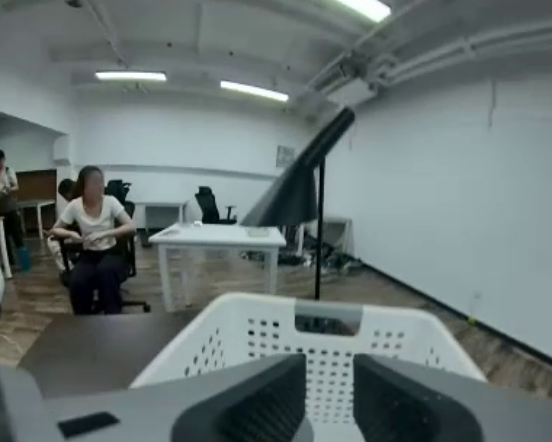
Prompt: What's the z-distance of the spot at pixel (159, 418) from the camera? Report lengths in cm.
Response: 5 centimeters

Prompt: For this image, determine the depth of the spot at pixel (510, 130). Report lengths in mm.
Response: 1334 millimeters

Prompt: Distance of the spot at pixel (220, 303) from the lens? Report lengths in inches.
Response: 9 inches

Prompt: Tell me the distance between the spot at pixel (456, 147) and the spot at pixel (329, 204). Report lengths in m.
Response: 2.88 meters

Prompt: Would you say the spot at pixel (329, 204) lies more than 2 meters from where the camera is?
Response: Yep

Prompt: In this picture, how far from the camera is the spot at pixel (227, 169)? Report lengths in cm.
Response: 511 centimeters

